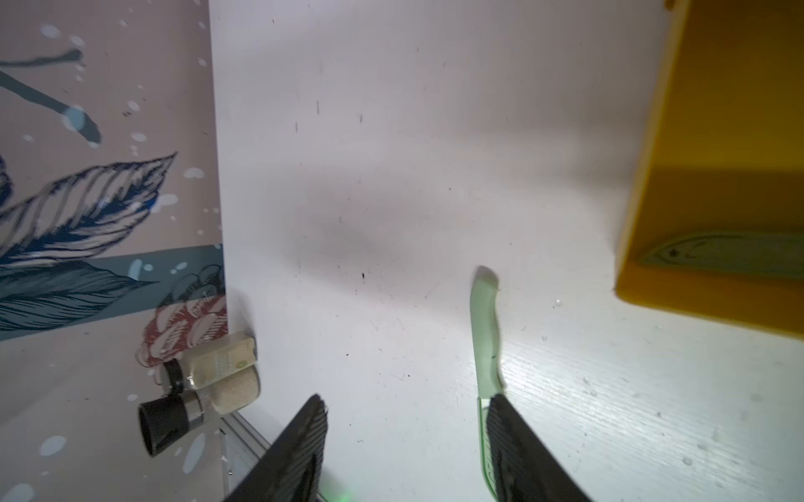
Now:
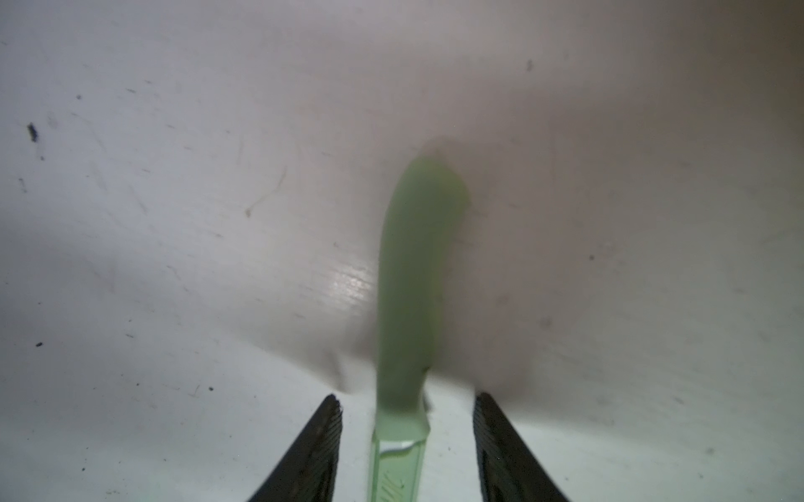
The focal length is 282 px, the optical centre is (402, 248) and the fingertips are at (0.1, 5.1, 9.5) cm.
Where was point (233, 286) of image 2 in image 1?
[420, 326]
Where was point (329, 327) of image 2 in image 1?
[457, 342]
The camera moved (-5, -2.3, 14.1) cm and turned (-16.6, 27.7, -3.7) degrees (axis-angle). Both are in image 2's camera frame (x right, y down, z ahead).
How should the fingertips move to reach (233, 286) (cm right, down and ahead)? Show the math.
In image 1: (420, 326)
Lens distortion: small, but non-square pixels can throw off triangulation
Depth ≈ 9.1 cm
Right of the camera = (x - centre x) × depth / focal length = (233 - 402) × 9.1 / 282 = -5.5 cm
Down from the camera = (y - centre y) × depth / focal length = (286 - 248) × 9.1 / 282 = 1.2 cm
Offset = (right, down, depth) - fingertips = (-5.5, 1.2, 9.1) - (0.1, 5.1, 9.5) = (-5.6, -3.9, -0.4) cm
Between the fingers? no
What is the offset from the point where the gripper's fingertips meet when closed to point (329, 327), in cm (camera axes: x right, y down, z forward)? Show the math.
In image 1: (457, 342)
Lens distortion: small, but non-square pixels can throw off triangulation
Depth ≈ 9.3 cm
Right of the camera ≈ -2.4 cm
Down from the camera ≈ 2.4 cm
Offset = (right, down, depth) - fingertips = (-2.4, 2.4, 9.3) - (0.1, 5.1, 9.5) = (-2.5, -2.7, -0.2) cm
Between the fingers? no
